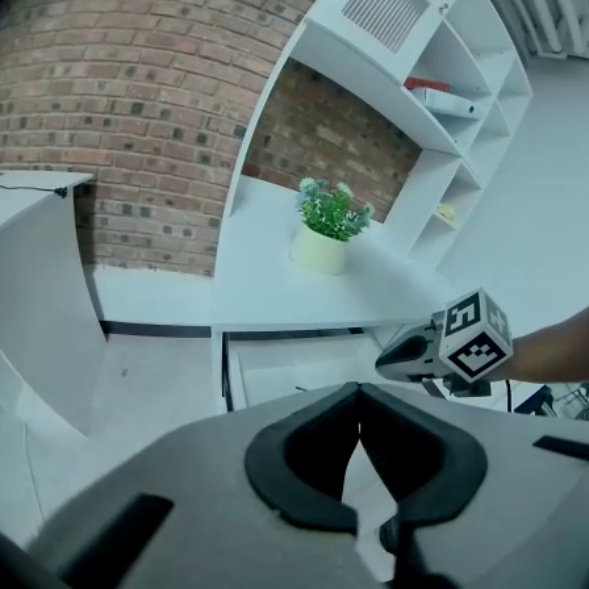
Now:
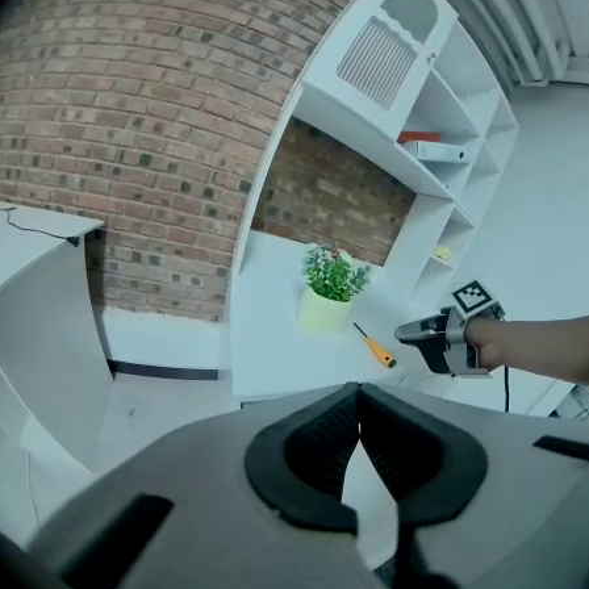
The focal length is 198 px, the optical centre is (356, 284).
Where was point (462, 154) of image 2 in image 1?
[472, 109]
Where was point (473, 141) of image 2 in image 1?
[485, 99]
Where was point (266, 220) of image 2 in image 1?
[261, 167]
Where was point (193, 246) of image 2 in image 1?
[185, 195]
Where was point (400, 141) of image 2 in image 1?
[407, 86]
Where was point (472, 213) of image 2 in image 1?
[479, 174]
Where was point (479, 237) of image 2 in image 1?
[485, 200]
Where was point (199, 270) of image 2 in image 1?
[191, 221]
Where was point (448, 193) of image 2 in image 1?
[456, 148]
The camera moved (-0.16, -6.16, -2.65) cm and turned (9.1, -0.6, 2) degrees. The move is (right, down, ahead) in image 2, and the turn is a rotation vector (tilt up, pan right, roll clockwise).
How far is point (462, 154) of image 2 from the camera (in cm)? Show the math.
In image 1: (472, 109)
Lens distortion: too large to triangulate
Depth: about 64.8 cm
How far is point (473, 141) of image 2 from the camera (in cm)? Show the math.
In image 1: (485, 99)
Lens distortion: too large to triangulate
Depth: about 68.8 cm
